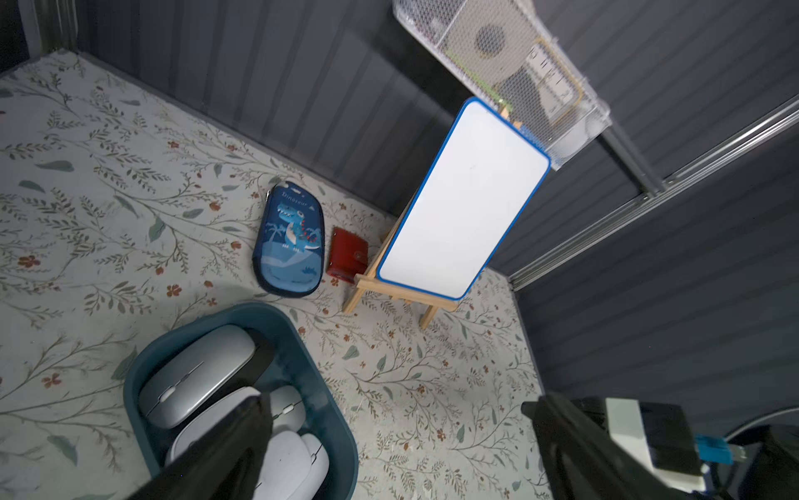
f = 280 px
**Question:** Moving forward 60 cm along where it's aimed, does the hand stay short of the blue dinosaur-print case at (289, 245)?
**Answer:** No.

**Question:** if the hand moves 18 cm straight ahead, does it still fall short of the white mouse at (320, 462)
**Answer:** No.

**Question:** The white mouse at (320, 462), left or right of the fingertips, and how much?
**Answer:** 9.7 cm left.

**Question:** Compared with the jaws, is the blue dinosaur-print case on the left or the right?
**Answer:** Left.

**Question:** In the wrist-mounted camera's frame, is an up or a down shift needed to point at the white mouse at (320, 462)?
**Answer:** Down.

